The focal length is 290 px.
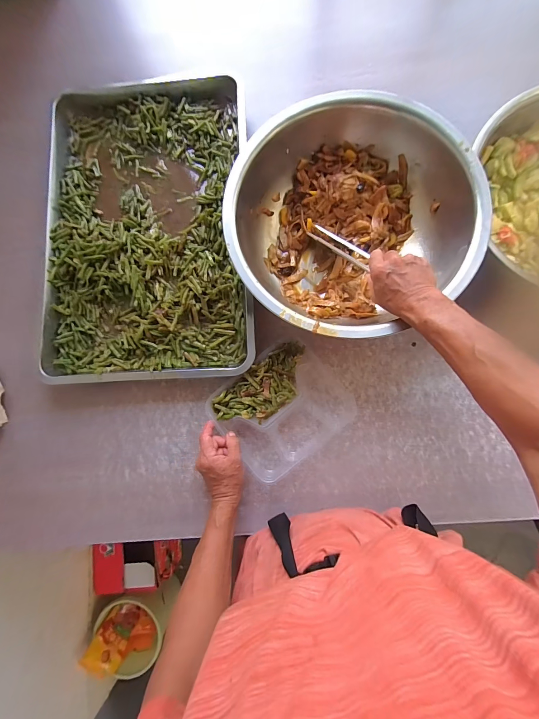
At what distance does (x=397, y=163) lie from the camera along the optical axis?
1.697ft

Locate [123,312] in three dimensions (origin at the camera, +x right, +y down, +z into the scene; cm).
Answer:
(-27.5, -8.9, 54.6)

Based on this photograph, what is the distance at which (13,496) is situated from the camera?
0.558 meters

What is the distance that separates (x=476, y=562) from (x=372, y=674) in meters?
0.113

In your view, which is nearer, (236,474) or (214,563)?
(214,563)

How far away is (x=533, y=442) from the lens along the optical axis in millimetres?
268

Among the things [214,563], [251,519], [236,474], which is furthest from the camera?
[251,519]

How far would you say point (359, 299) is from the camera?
53.1 centimetres

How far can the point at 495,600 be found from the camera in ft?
0.662

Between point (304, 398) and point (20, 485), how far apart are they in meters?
0.575

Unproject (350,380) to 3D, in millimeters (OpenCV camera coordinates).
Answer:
(146, 39, 524)

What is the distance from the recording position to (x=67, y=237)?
53.0 centimetres

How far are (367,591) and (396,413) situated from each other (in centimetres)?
31.9

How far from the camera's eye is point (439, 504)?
1.591 ft

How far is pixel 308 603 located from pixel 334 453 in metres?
0.262

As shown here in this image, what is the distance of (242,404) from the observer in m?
0.501

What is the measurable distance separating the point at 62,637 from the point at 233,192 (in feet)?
4.545

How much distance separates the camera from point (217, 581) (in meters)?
0.376

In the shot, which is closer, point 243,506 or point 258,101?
point 243,506

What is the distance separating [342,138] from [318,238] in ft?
0.619

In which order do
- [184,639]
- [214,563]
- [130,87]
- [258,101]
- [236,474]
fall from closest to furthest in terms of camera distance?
[184,639] → [214,563] → [236,474] → [130,87] → [258,101]

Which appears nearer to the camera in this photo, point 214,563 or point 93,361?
point 214,563

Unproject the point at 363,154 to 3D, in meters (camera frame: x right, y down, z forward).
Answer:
(0.168, -0.366, 0.517)
